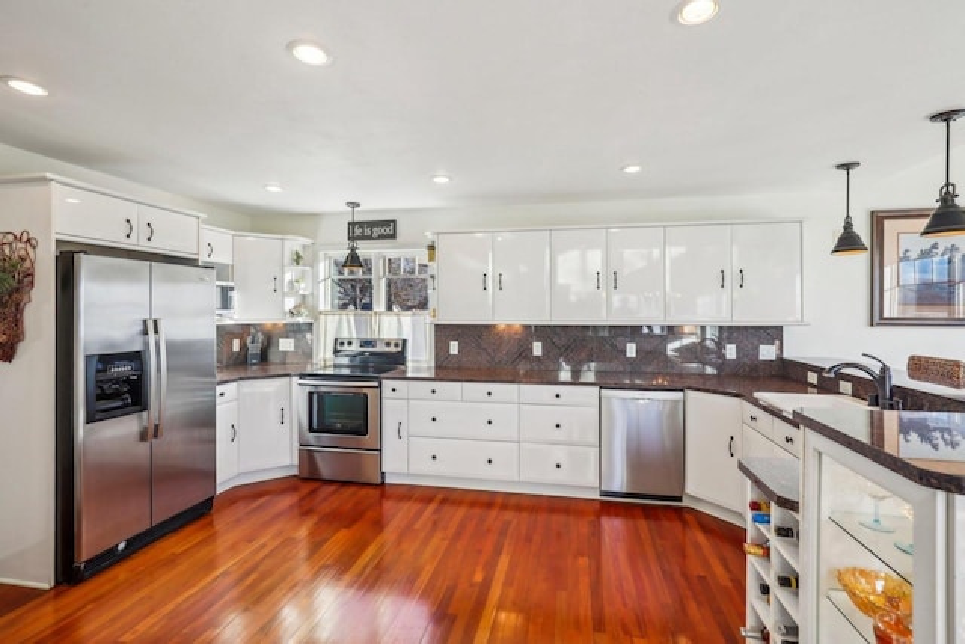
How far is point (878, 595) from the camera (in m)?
1.081
